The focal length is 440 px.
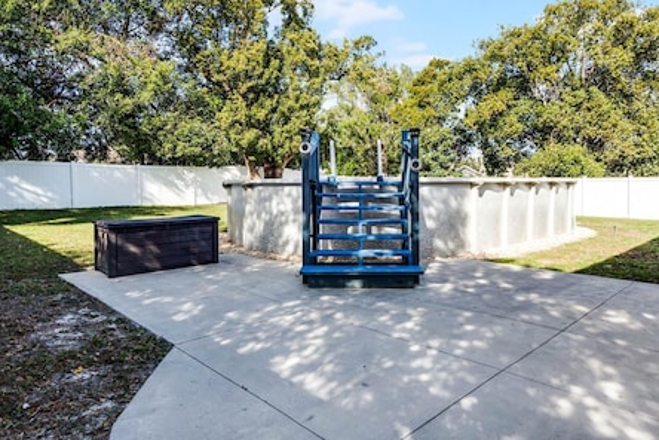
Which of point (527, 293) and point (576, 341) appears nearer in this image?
point (576, 341)

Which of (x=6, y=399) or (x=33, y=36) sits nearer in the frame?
(x=6, y=399)

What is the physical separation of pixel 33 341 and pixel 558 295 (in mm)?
4808

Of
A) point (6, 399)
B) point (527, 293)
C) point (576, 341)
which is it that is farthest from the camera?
point (527, 293)

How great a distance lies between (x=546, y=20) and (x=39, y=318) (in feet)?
71.1

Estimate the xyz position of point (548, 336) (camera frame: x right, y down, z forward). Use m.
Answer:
(1.70, 0.89, 3.42)

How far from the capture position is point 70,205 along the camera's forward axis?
16019 millimetres

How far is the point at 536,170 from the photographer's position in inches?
647

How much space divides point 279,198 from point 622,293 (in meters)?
4.69

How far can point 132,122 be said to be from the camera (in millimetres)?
16211

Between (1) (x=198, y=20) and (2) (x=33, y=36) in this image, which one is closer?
(2) (x=33, y=36)

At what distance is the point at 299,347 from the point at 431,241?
3.87 metres

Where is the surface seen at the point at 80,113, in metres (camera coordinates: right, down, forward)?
(-8.53, -3.69, 15.04)

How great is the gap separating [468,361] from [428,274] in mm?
2703

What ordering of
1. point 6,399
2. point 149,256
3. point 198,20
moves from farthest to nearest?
1. point 198,20
2. point 149,256
3. point 6,399

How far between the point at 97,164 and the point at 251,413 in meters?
16.9

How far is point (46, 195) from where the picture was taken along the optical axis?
50.6 feet

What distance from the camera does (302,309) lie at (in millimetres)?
4267

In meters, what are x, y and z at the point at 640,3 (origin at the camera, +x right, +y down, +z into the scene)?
(14.06, -9.75, 18.58)

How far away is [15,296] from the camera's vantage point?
4750mm

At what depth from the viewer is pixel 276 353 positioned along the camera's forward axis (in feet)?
10.6

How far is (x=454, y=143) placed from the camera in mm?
21060

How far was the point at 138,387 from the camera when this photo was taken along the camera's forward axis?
2.77 meters
